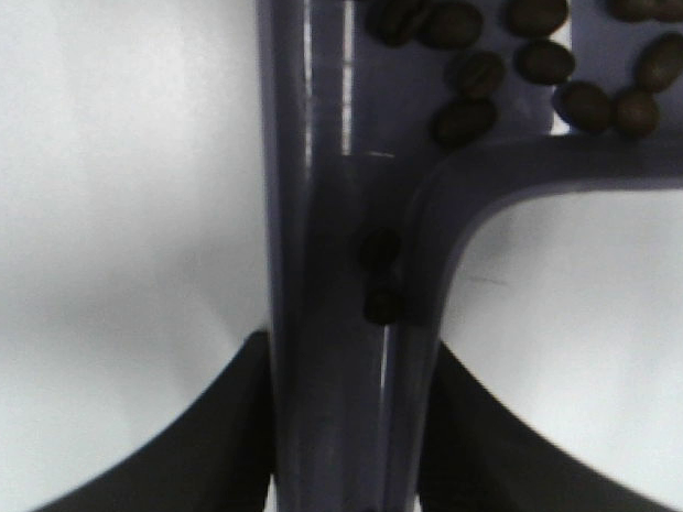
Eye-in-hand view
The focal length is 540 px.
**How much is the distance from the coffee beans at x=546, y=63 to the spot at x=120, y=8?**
7.1 cm

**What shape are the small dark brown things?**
They are rounded ovals.

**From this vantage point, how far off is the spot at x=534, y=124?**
9.9 cm

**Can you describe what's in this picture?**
A dark grey-purple scoop-like object with raised edges holds a scattering of brown beans above a plain pale surface, with black gripper fingers at the bottom.

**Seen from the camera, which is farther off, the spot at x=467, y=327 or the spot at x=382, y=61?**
the spot at x=467, y=327

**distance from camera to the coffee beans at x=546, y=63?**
9.1 cm

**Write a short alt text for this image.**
Close-up of dark brown beans in a dark grey-purple scoop over a pale surface.

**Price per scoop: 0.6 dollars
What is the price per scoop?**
The price is 0.6 dollars per scoop.

